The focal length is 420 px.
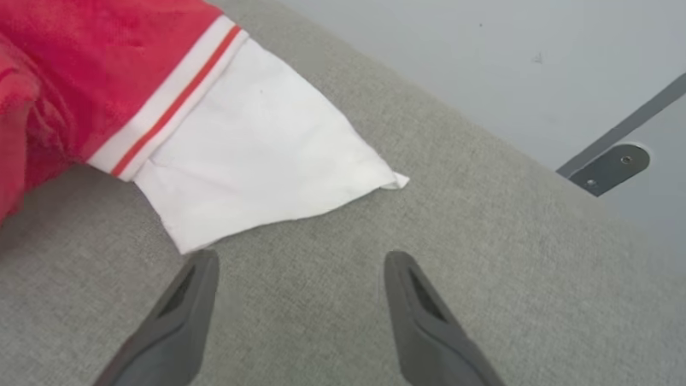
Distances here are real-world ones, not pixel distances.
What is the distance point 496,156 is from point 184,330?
0.256 metres

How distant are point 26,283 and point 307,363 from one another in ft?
0.404

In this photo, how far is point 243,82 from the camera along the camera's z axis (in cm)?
21.2

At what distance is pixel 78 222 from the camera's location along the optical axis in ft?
0.586

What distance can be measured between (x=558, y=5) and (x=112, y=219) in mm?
386

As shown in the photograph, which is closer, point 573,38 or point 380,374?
point 380,374

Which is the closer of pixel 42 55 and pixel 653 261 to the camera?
pixel 42 55

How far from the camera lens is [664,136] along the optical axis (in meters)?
0.459

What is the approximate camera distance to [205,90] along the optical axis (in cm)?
20.3

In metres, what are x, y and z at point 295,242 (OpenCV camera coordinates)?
(-0.024, 0.024, 0.208)

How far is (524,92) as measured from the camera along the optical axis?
44.6cm

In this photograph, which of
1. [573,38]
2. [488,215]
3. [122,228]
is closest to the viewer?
[122,228]

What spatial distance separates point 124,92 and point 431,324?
0.164 meters

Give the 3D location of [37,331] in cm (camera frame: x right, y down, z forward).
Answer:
(-12.2, 5.6, 15.5)

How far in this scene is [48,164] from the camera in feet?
0.573

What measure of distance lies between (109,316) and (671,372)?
11.85 inches

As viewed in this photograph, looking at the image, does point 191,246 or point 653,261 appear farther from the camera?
point 653,261

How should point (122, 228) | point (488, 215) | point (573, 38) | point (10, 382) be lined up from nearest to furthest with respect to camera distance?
point (10, 382), point (122, 228), point (488, 215), point (573, 38)

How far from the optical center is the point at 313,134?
0.736ft

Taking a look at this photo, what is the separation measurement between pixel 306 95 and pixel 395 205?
7.8 centimetres

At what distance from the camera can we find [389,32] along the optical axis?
456 millimetres

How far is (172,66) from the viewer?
19.1 cm

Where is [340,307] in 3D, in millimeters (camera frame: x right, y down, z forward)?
(-2, 54, 201)
